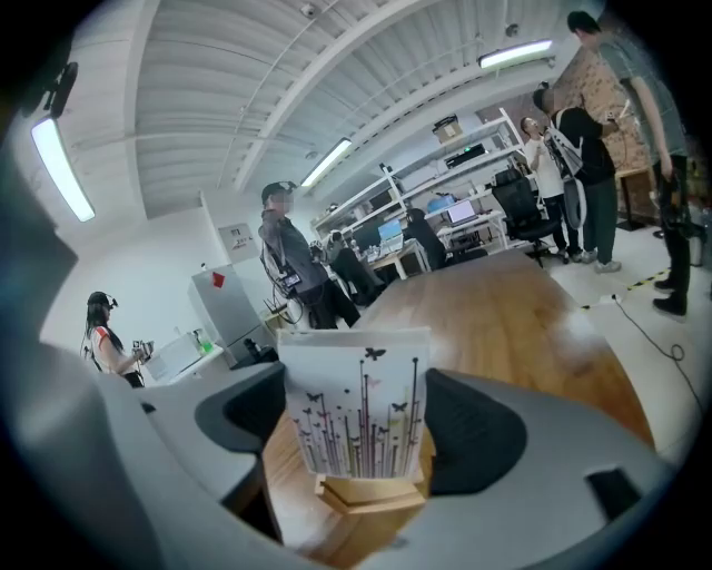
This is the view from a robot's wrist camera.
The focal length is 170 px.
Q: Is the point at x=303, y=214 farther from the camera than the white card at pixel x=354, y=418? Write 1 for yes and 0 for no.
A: 1
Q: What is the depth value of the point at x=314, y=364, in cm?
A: Close to 7.5 cm.
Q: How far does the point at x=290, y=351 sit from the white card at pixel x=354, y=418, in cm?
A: About 4.8 cm apart.
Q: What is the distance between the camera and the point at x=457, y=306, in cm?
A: Roughly 40.0 cm.
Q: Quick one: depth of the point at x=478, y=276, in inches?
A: That's 19.1 in.
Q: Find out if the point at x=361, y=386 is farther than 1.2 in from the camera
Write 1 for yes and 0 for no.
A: 1
